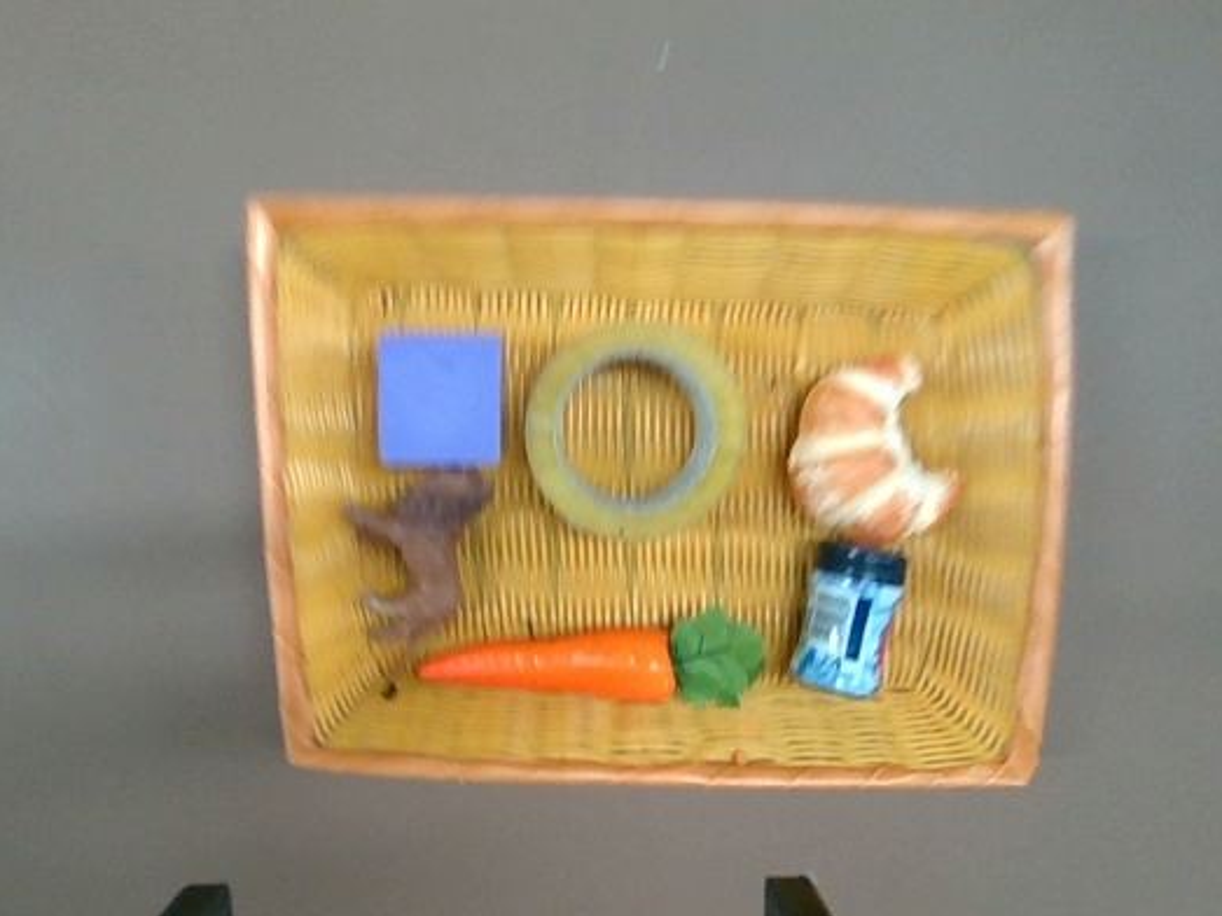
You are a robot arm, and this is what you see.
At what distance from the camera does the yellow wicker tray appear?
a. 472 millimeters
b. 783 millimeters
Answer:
a
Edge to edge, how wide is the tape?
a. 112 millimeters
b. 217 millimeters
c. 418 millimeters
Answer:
a
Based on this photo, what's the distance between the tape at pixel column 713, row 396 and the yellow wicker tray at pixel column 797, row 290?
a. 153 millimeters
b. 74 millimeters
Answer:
b
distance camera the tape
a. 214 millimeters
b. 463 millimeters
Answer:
b
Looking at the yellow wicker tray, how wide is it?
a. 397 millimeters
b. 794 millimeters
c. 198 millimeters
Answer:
a
